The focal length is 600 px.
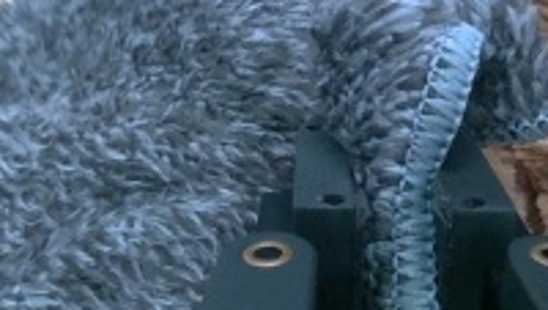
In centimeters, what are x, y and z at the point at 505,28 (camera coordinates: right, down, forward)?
(4.0, -2.2, 10.1)

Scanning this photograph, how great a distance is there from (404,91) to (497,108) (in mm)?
24

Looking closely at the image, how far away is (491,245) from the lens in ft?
0.263

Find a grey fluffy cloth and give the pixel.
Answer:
(75, 146)

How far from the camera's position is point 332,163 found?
0.096m

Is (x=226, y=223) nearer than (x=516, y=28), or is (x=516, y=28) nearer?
(x=516, y=28)

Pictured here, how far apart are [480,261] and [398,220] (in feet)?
0.045

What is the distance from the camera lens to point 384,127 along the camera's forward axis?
0.308 feet

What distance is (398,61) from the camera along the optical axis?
96 mm

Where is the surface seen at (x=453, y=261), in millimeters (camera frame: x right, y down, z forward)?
(25, 15, 81)

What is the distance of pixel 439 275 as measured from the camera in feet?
0.278

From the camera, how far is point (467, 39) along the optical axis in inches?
3.69

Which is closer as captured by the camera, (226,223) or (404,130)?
(404,130)

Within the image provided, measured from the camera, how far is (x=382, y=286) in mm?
88

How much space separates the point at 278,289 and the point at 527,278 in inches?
1.17

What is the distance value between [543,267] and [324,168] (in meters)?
0.037

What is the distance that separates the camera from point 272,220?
0.315ft
